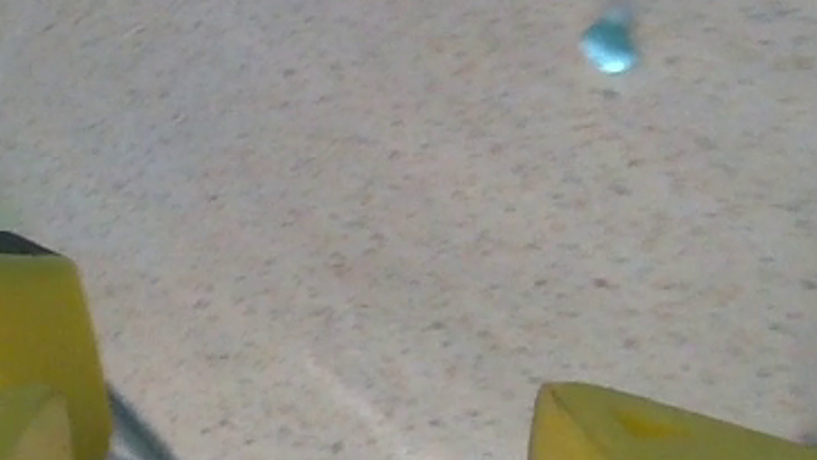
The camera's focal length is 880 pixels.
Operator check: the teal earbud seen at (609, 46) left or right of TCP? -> Right.
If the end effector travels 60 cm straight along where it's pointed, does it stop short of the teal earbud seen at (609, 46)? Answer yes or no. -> No.
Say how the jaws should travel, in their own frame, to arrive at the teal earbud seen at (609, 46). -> 12.3 cm to the right, then 5.9 cm down, then 24.8 cm forward.
